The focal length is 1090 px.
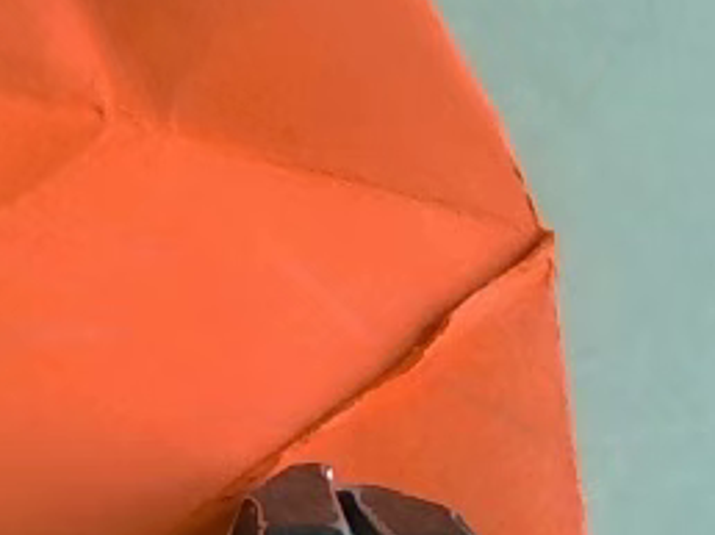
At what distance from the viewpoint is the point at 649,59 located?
176 millimetres

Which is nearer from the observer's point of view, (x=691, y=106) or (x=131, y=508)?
(x=131, y=508)

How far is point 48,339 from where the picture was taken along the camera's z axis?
10.6 centimetres

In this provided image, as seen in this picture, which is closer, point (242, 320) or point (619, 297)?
point (242, 320)

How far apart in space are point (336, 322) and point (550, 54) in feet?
0.232

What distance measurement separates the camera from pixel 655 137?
6.52 inches

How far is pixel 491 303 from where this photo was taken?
0.125m

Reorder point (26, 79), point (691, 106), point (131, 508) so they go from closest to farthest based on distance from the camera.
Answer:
point (131, 508) < point (26, 79) < point (691, 106)

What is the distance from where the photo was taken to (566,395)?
134 millimetres

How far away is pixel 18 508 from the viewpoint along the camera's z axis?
0.310ft

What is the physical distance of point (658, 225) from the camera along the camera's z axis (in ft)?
0.507

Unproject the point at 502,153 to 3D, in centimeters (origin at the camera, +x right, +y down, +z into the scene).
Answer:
(1.8, -1.4, 13.7)

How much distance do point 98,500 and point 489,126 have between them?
7.0 cm

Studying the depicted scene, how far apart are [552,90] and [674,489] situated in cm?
6.3

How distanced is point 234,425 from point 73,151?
3.8 centimetres

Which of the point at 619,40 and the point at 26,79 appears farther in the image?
the point at 619,40

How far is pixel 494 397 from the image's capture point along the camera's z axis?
11.8 centimetres

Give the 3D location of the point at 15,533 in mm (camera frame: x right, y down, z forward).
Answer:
(-31, 24, 93)

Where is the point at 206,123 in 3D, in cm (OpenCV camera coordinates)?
(-1.8, -1.7, 12.9)

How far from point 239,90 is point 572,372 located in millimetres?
53

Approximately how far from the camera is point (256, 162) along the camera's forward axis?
0.417 ft

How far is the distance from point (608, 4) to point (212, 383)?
0.348ft

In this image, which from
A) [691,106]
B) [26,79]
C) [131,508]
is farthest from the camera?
[691,106]
